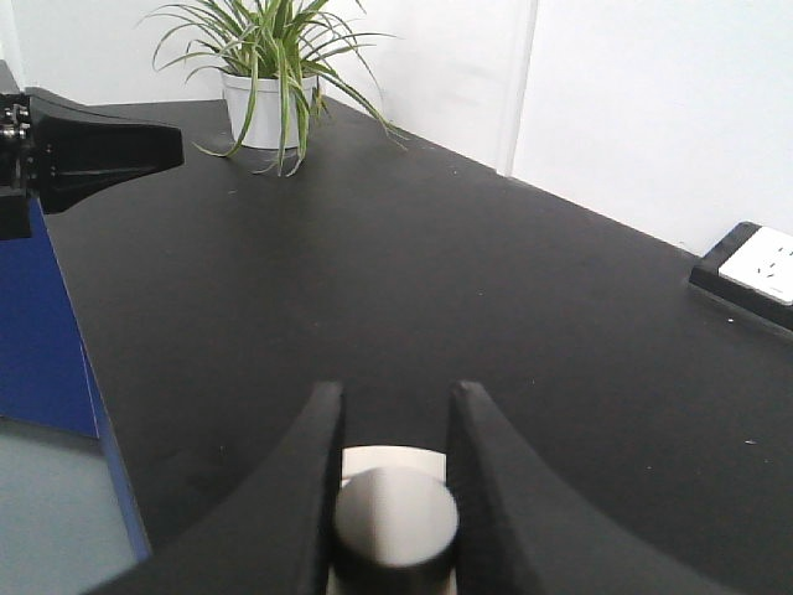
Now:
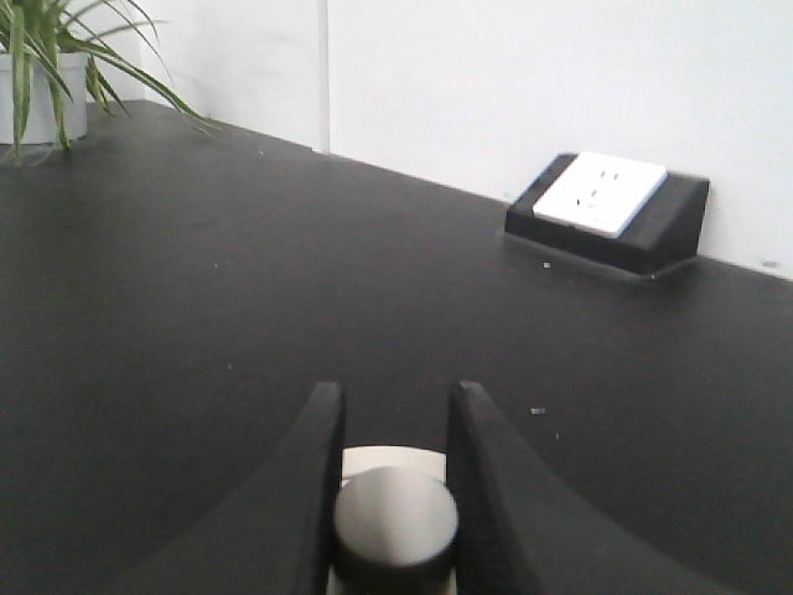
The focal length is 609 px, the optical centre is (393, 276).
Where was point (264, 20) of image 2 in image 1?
[464, 54]
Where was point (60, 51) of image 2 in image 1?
[302, 76]
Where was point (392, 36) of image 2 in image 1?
[592, 95]
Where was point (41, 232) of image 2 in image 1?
[340, 248]
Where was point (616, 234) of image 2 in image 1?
[789, 303]
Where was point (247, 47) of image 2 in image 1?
[441, 73]
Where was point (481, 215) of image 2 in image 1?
[664, 261]
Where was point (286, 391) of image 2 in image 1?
[580, 405]
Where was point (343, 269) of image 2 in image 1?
[574, 307]
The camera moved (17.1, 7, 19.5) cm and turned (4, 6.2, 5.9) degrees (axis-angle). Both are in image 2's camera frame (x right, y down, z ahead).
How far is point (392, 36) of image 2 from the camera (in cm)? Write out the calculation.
Same point in image 1: (592, 95)
Lens distortion: small
Without the rotation = (592, 95) rotated by (-4, -6.2, -5.9) degrees = (502, 129)
Disparity in x = 502 − 392 = 110 px
Pixels from centre = 502 − 393 = 109 px
Depth = (focal length × move right − pixels from centre × move ahead) / disparity = (609 × 17.1 − 109 × 19.5) / 110 = (10413.9 − 2125.5) / 110 = 8288.4 / 110 = 75.3 cm
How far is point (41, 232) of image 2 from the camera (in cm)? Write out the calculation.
Same point in image 1: (340, 248)
Lens distortion: small
Without the rotation = (340, 248) rotated by (-4, -6.2, -5.9) degrees = (272, 300)
Disparity in x = 272 − 41 = 231 px
Pixels from centre = 272 − 393 = -121 px
Depth = (focal length × move right − pixels from centre × move ahead) / disparity = (609 × 17.1 − (-121) × 19.5) / 231 = (10413.9 − (-2359.5)) / 231 = 12773.4 / 231 = 55.3 cm
